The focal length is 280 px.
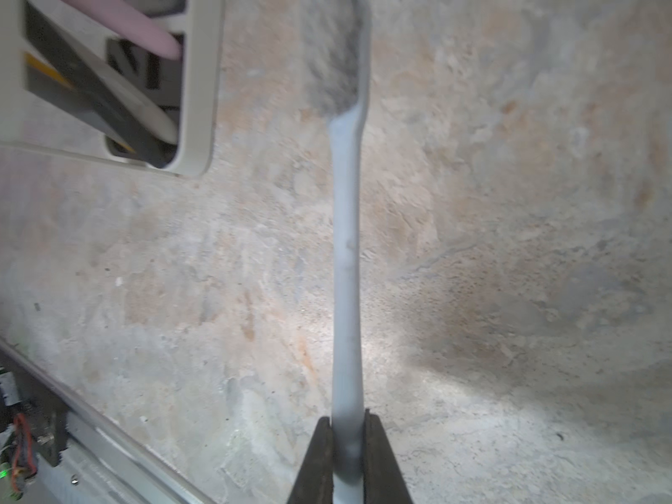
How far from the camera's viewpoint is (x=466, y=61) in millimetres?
119

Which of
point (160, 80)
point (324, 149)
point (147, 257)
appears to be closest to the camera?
point (324, 149)

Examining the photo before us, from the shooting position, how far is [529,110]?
0.110 metres

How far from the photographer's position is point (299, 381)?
168 mm

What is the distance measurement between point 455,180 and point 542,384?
88 millimetres

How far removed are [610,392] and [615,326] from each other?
24mm

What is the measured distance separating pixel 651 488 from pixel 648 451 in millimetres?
14

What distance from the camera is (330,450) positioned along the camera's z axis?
7.3cm

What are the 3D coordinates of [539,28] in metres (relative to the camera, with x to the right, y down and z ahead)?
(0.076, -0.078, 0.107)

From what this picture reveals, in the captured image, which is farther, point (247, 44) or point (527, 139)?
point (247, 44)

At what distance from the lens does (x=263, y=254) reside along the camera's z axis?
0.568 feet

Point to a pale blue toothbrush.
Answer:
(346,261)

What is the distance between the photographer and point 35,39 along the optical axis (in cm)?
11.5

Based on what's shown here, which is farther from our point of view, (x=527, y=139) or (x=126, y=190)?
(x=126, y=190)

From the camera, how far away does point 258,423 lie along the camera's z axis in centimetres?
18.6

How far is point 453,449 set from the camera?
0.428 ft

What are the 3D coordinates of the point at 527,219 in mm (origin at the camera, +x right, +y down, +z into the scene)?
(78, -12, 112)

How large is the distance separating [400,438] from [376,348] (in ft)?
0.149
